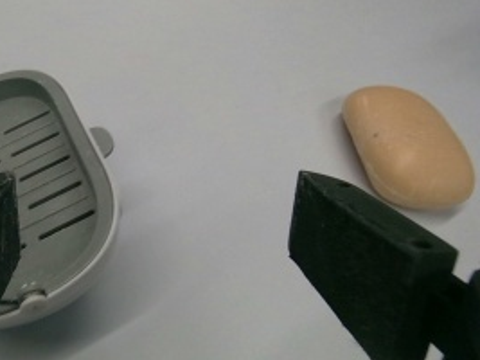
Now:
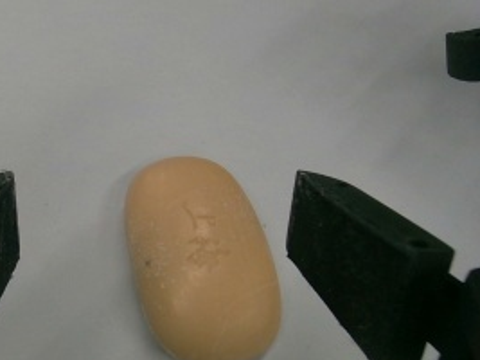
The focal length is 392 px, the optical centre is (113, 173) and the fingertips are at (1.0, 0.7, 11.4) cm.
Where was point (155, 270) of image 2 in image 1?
[382, 139]
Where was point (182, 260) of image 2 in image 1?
[402, 135]
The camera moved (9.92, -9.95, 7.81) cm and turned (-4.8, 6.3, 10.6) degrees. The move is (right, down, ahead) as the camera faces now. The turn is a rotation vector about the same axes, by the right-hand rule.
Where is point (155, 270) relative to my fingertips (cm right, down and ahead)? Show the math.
Same point in image 1: (382, 139)
Lens distortion: small
Without the rotation = (382, 139) rotated by (4.8, -6.3, -10.6) degrees = (314, 66)
Shift in y = 66 - 270 = -204 px
Pixels from centre = 66 - 173 = -107 px
Depth = (focal length * move down - pixels from centre * move ahead) / shift = (392 * (-9.95) - (-107) * 7.81) / (-204) = (-3900.4 - (-835.67)) / (-204) = -3064.73 / (-204) = 15.0 cm
Right of the camera = (x - centre x) * depth / focal length = (155 - 113) * 15.0 / 392 = 1.6 cm
Down from the camera = (y - centre y) * depth / focal length = (270 - 173) * 15.0 / 392 = 3.7 cm
Offset = (right, down, depth) - fingertips = (1.6, 3.7, 15.0) - (1.0, 0.7, 11.4) = (0.6, 3.0, 3.6) cm
Is that point where the fingertips would close? no
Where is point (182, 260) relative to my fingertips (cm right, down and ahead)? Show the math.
Same point in image 1: (402, 135)
Lens distortion: small
Without the rotation = (402, 135) rotated by (4.8, -6.3, -10.6) degrees = (331, 59)
Shift in y = 59 - 260 = -201 px
Pixels from centre = 59 - 173 = -114 px
Depth = (focal length * move down - pixels from centre * move ahead) / shift = (392 * (-9.95) - (-114) * 7.81) / (-201) = (-3900.4 - (-890.34)) / (-201) = -3010.06 / (-201) = 15.0 cm
Right of the camera = (x - centre x) * depth / focal length = (182 - 113) * 15.0 / 392 = 2.6 cm
Down from the camera = (y - centre y) * depth / focal length = (260 - 173) * 15.0 / 392 = 3.3 cm
Offset = (right, down, depth) - fingertips = (2.6, 3.3, 15.0) - (1.0, 0.7, 11.4) = (1.6, 2.6, 3.6) cm
Is that point where the fingertips would close? no
